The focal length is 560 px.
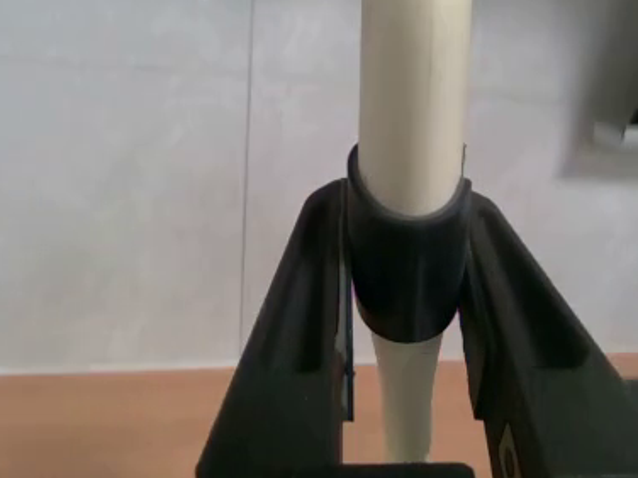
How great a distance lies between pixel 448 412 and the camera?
66.4 cm

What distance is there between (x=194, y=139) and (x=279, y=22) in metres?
0.17

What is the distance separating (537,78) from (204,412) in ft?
1.90

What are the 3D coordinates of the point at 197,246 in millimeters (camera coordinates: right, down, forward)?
(-154, 9, 717)

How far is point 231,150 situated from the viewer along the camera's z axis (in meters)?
0.67

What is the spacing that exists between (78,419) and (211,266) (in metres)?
0.23

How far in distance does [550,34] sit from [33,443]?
74.7 centimetres

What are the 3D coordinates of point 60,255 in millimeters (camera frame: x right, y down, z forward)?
(-317, 19, 699)

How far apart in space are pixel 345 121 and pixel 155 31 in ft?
0.76

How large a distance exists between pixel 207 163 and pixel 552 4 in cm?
45.7

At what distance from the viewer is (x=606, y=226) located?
30.87 inches

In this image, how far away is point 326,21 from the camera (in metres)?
0.61

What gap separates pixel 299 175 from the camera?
2.263 feet

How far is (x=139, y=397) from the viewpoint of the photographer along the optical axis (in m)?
0.67

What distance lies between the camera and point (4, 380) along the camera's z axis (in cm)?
67.6

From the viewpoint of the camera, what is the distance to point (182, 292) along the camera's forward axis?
0.74 metres

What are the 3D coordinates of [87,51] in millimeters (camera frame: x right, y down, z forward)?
(-247, -201, 601)

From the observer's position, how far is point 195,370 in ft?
2.40
